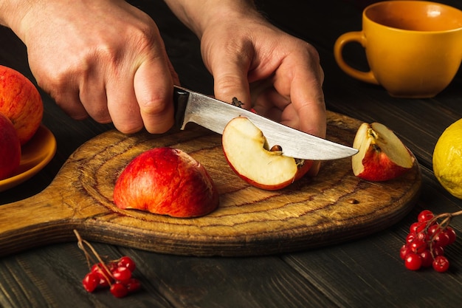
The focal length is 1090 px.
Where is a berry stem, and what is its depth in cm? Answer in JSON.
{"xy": [89, 257], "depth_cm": 69.9}
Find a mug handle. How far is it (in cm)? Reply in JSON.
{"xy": [344, 64], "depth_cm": 100.2}
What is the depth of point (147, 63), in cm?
81.4
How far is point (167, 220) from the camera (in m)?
0.727
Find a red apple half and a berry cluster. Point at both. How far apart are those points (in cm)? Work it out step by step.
Red apple half: at (166, 185), depth ≈ 72.7 cm
Berry cluster: at (108, 272), depth ≈ 67.1 cm
Gap in the image plane ≈ 6.1 cm
Depth gap = 72.7 − 67.1 = 5.6 cm
Straight-line distance = √(gap in the image plane² + depth gap²) = √(6.1² + 5.6²) = 8.3 cm
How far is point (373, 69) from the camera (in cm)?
98.0
